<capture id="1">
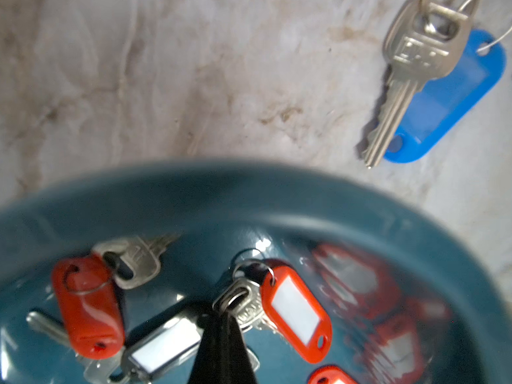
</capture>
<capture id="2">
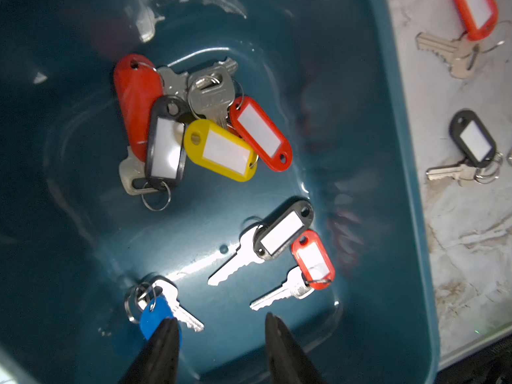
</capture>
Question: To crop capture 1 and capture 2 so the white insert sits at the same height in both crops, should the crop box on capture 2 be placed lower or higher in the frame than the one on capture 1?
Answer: higher

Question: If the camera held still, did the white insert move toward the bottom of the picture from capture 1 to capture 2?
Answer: no

